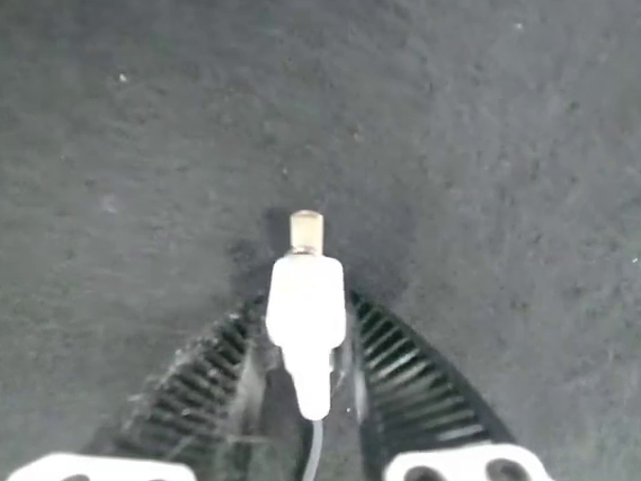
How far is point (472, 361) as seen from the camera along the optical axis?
13.0cm

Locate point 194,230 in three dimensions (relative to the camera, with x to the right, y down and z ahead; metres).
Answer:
(-0.026, -0.002, 0.107)

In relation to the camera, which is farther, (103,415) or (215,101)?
(103,415)

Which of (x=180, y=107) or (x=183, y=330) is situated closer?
(x=180, y=107)

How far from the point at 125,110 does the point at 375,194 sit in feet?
0.17

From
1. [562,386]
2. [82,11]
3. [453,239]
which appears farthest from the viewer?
[562,386]

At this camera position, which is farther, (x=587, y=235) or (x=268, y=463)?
(x=268, y=463)

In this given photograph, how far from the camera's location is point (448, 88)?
0.328ft

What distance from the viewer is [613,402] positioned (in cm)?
14.1

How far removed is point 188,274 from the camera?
0.11 meters

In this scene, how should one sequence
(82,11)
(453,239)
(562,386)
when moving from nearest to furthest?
(82,11)
(453,239)
(562,386)

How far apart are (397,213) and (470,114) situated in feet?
0.08

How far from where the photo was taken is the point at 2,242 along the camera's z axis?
10.5cm

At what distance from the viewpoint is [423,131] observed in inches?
4.06

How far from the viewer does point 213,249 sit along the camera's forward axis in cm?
11.0

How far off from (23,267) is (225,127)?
0.171ft

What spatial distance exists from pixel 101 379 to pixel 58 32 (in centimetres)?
7.6

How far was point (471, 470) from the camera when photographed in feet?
0.25

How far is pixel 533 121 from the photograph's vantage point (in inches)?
4.11

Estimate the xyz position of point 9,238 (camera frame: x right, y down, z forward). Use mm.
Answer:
(-63, 0, 104)

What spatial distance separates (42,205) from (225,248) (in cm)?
3.7

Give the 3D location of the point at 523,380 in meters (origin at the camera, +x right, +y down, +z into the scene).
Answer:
(0.053, 0.037, 0.134)

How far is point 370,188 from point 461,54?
31 millimetres
